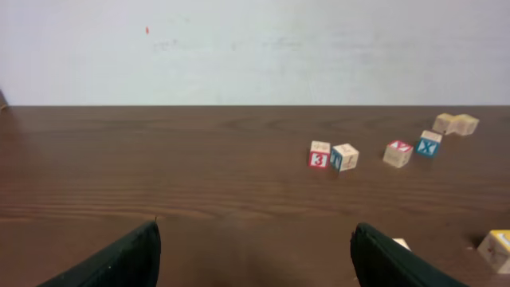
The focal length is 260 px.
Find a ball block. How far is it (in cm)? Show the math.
Position in the image: (495, 246)
Endpoints: (493, 230), (493, 269)
Apparent span = 269 − 230 = 39 px
Physical span ≈ 4.0 cm
Depth = focal length × physical span / apparent span = 260 × 4.0 / 39 = 26.7 cm
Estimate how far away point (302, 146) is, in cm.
47.1
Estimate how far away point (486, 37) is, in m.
0.552
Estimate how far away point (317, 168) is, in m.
0.414
